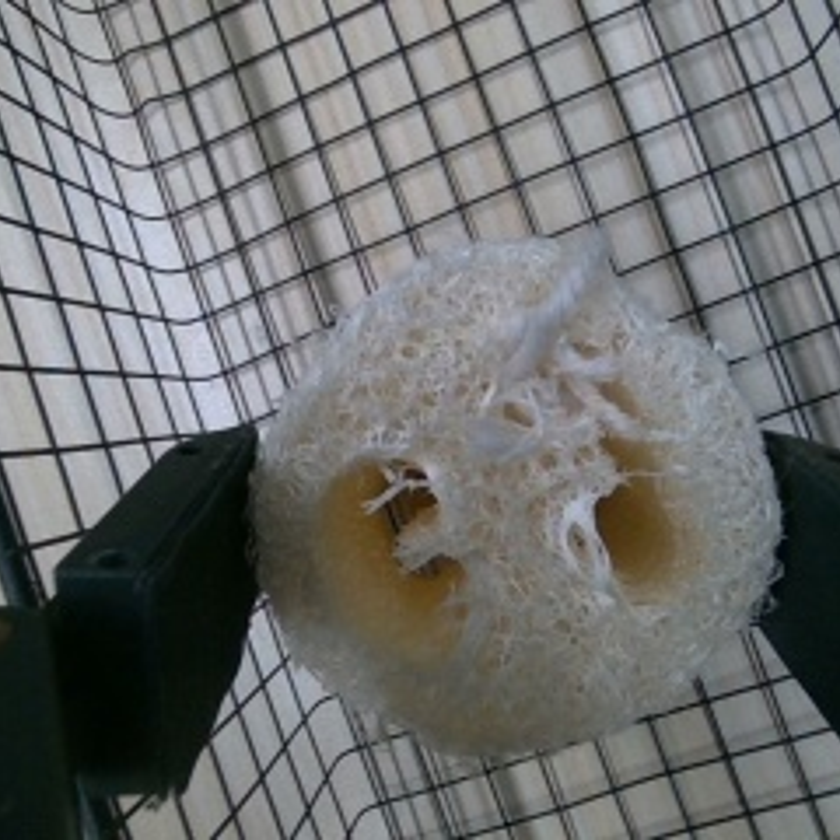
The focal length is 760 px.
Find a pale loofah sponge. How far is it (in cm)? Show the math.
Position in the image: (516, 498)
Endpoints: (336, 689), (682, 332)
Apparent size = √((682 − 336)² + (689 − 332)²) = 497 px
Actual size ≈ 5.4 cm
Depth = focal length × actual size ÷ apparent size = 760 × 5.4 ÷ 497 = 8.3 cm
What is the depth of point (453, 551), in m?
0.078
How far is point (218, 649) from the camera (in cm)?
8.1
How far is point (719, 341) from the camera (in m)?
0.161
